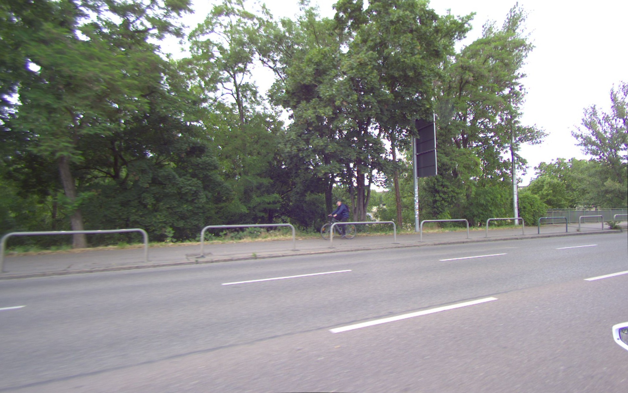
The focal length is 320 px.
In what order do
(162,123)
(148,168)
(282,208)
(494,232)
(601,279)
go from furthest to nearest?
(282,208) > (494,232) > (162,123) > (148,168) > (601,279)

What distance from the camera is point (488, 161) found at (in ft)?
77.7

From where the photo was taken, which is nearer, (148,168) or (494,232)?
(148,168)

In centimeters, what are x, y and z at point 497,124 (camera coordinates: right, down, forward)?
(1247, -491, 2221)

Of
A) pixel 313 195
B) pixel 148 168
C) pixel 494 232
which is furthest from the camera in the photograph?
pixel 313 195

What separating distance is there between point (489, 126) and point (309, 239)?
18724 millimetres

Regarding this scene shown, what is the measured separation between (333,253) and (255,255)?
245cm

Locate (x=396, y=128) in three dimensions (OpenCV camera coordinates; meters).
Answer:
(4.04, -3.38, 16.24)

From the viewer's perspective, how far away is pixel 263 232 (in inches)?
583

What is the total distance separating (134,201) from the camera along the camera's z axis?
1399cm

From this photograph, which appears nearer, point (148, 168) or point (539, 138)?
point (148, 168)

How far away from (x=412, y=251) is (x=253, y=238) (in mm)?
6470

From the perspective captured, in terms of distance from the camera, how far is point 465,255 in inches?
367

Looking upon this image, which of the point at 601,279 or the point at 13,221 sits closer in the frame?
the point at 601,279

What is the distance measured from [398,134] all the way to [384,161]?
1707mm

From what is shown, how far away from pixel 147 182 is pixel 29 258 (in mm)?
5376

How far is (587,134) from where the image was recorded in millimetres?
42523

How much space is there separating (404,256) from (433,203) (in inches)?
513

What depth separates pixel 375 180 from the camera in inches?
620

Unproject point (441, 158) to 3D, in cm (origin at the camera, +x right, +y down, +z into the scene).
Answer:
(787, -246, 2027)

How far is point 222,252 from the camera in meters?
9.98

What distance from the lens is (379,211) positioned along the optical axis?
28129 millimetres

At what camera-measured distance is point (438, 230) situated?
56.8 feet
